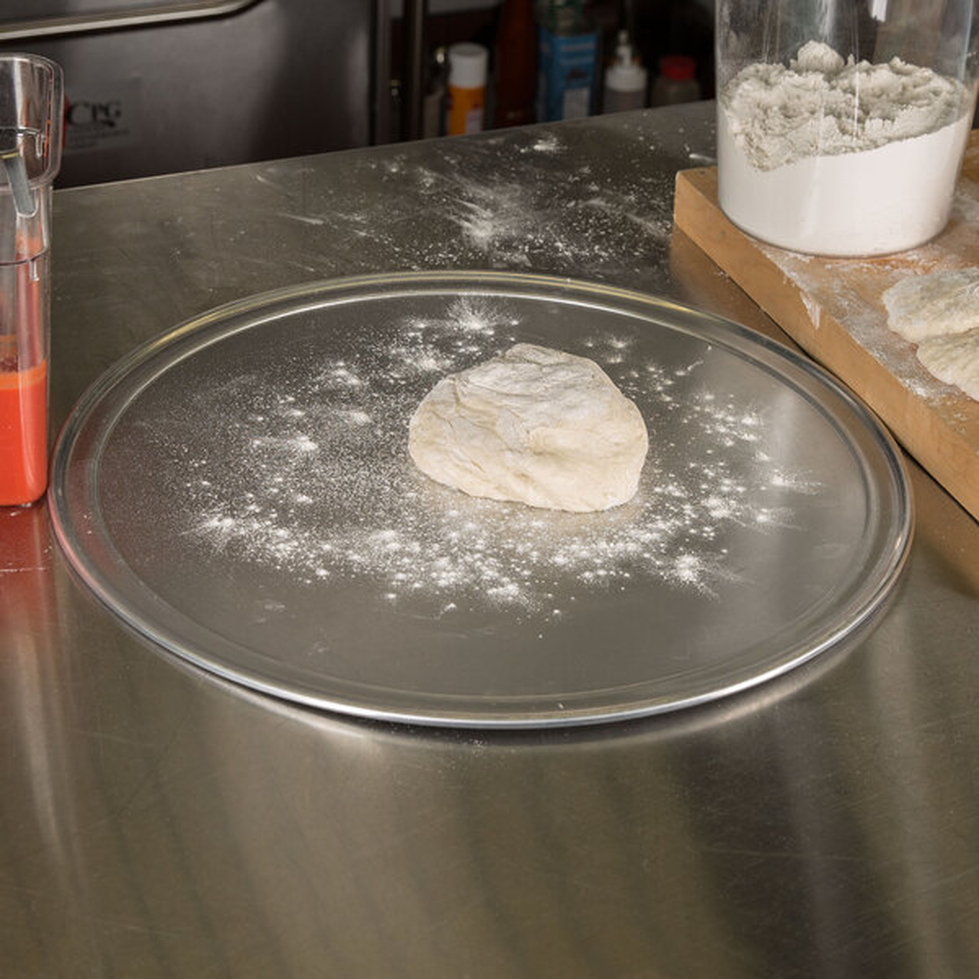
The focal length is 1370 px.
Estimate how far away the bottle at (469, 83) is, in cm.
198.8
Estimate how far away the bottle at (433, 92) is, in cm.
203.3
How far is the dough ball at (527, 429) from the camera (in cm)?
82.7
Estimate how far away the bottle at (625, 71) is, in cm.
205.3
